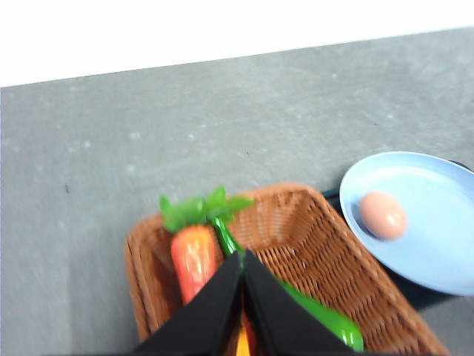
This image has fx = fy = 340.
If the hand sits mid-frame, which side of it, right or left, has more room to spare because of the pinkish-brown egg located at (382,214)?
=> left
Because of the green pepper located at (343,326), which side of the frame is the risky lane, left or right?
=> right
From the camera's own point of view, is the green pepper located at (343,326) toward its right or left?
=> right
